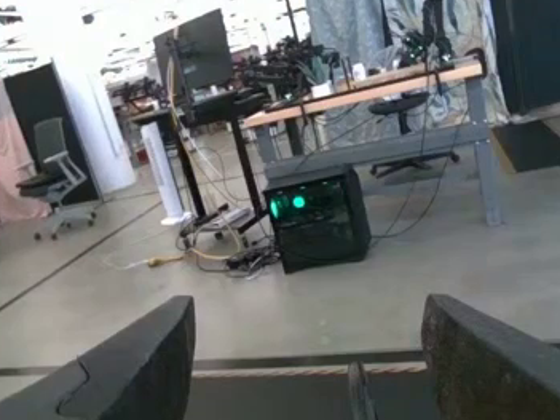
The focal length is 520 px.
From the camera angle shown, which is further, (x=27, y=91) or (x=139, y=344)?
(x=27, y=91)

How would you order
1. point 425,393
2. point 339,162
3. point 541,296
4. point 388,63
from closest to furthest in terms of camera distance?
point 425,393 → point 541,296 → point 339,162 → point 388,63

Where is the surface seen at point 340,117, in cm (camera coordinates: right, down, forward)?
(35.5, -54.5, 310.6)

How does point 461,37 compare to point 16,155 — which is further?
point 16,155

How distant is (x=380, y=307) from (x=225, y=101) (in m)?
1.445

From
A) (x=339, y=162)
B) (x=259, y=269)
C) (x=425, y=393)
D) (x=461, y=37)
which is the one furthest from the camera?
(x=461, y=37)

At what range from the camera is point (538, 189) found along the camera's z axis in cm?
311.0

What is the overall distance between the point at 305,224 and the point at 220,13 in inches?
49.95

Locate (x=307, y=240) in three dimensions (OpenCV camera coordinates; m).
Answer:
(0.143, 0.165, 2.803)

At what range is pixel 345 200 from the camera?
106.22 inches

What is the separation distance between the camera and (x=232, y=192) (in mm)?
3926

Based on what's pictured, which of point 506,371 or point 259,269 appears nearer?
point 506,371

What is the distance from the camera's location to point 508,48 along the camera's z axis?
14.811 ft

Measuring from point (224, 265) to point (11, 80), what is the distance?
121.16 inches

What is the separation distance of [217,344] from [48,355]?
925mm

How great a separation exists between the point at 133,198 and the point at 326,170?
120.84 inches

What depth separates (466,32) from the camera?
4153mm

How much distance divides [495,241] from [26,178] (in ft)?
13.895

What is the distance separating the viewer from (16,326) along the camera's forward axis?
2.982 m

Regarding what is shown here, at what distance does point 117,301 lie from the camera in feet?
9.856

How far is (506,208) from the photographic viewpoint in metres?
2.938

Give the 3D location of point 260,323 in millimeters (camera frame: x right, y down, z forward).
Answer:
(-90, 523, 2377)

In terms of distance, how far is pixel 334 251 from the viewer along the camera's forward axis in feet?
9.187
